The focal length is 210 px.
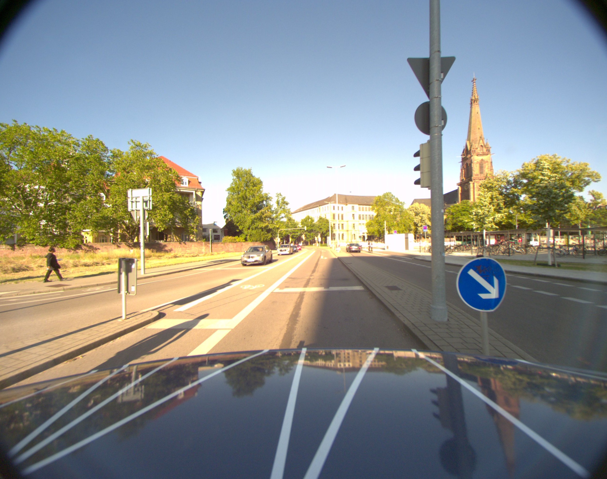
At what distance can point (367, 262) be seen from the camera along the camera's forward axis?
16737 mm

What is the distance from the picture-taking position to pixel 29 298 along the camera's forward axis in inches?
317

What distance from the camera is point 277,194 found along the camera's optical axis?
57.7 meters

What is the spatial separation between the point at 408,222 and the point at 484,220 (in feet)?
212

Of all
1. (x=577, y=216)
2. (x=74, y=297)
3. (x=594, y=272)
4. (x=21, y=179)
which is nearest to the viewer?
(x=74, y=297)

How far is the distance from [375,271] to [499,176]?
6879cm

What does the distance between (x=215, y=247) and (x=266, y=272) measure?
32.9m

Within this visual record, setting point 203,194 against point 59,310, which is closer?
point 59,310

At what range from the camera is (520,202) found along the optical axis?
49.2 m

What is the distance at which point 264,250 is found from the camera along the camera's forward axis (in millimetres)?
17623

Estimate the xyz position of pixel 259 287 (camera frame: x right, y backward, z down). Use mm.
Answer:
(-1791, -8480, 1797)

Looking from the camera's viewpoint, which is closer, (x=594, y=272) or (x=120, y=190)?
(x=594, y=272)

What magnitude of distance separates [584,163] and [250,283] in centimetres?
7331

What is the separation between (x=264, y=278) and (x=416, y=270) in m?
8.34

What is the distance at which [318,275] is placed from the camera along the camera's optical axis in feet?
35.9

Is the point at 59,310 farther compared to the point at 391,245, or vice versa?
the point at 391,245

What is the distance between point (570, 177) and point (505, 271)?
57828 mm

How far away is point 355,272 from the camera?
419 inches

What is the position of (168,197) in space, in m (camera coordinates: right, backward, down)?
(-22.06, -34.39, -7.21)

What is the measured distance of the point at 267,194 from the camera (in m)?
55.7

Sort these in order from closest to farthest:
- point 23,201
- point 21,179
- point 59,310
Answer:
point 59,310, point 21,179, point 23,201

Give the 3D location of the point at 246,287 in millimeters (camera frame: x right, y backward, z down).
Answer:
(-2321, -8486, 1829)

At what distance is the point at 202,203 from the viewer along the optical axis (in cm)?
5235
